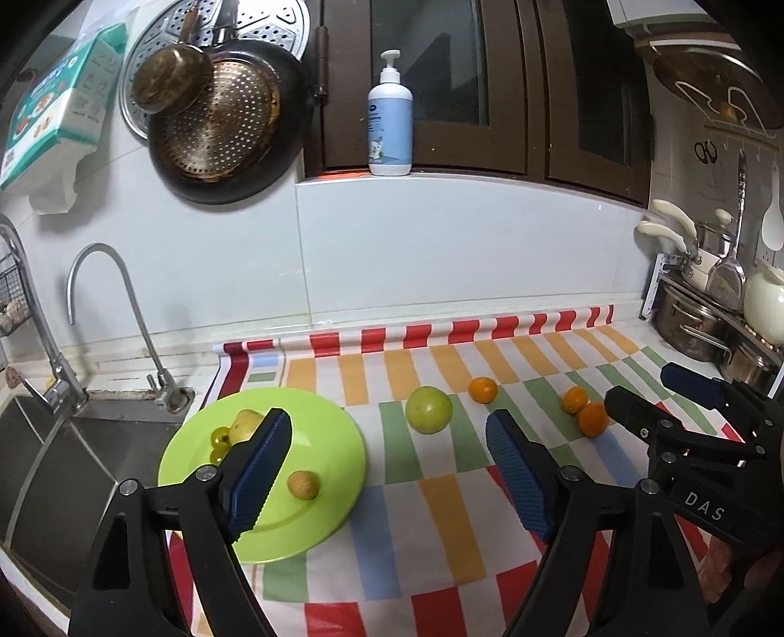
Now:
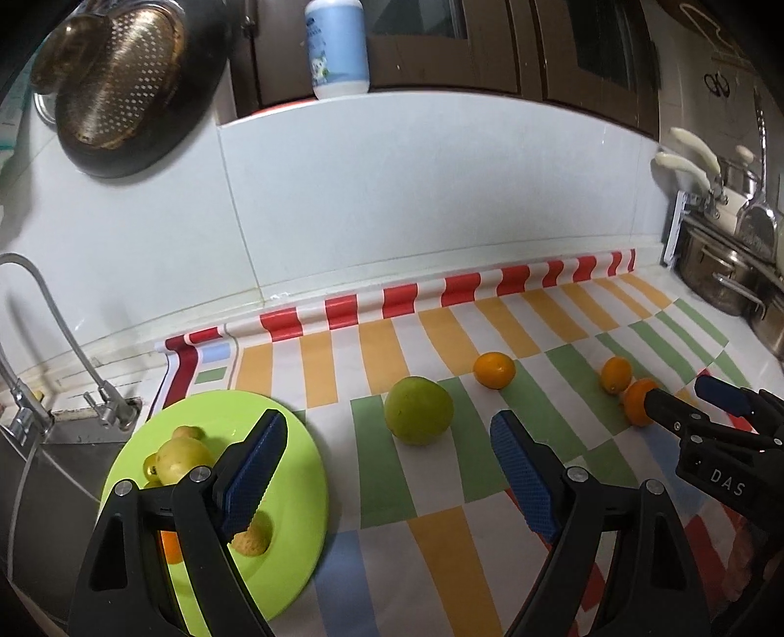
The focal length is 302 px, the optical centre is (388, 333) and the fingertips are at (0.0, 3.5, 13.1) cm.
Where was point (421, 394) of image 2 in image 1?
[430, 400]
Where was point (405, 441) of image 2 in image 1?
[417, 430]
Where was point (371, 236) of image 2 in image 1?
[402, 285]
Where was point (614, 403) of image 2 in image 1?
[571, 419]
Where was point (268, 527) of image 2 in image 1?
[318, 481]
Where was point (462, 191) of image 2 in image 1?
[473, 257]
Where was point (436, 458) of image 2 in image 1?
[439, 442]
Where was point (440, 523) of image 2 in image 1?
[440, 484]
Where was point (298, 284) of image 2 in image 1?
[341, 315]
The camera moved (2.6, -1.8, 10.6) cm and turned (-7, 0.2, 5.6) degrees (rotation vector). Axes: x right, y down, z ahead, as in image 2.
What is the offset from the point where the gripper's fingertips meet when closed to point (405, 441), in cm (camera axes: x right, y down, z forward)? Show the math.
Match in image 1: (417, 430)
Lens distortion: small
Without the rotation = (417, 430) rotated by (7, -0.2, -5.6) degrees = (422, 388)
Shift in y = 388 - 441 = -53 px
Pixels from centre = 388 - 333 = 55 px
Depth = (focal length * move down - pixels from centre * move ahead) / shift = (302 * (-1.8) - 55 * 10.6) / (-53) = (-543.6 - 583) / (-53) = -1126.6 / (-53) = 21.3 cm
Right of the camera ≈ 1.3 cm
Down from the camera ≈ 8.0 cm
Offset = (right, down, depth) - fingertips = (1.3, 8.0, 21.3) - (0.0, 3.5, 13.1) = (1.3, 4.5, 8.2) cm
Between the fingers? no
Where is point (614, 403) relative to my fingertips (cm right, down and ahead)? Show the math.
Match in image 1: (571, 419)
Lens distortion: too large to triangulate
Depth by eye ≈ 21.2 cm
Right of the camera ≈ 20.5 cm
Down from the camera ≈ 6.4 cm
Offset = (right, down, depth) - fingertips = (20.5, 6.4, 21.2) - (0.0, 3.5, 13.1) = (20.5, 2.9, 8.1) cm
Between the fingers? no
